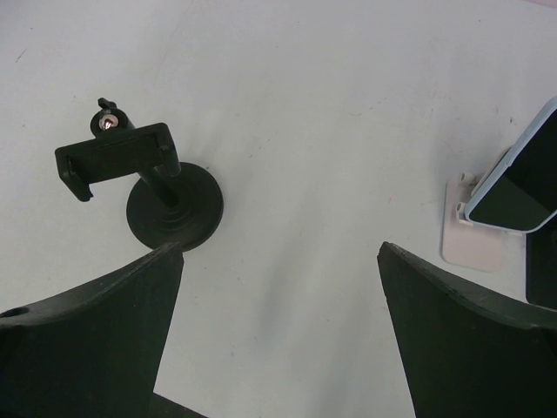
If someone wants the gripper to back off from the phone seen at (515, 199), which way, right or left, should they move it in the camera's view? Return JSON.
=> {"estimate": "left"}
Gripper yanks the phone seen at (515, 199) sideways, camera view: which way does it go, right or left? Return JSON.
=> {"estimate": "left"}
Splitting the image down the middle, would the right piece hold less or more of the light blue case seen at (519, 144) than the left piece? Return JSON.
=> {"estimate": "more"}
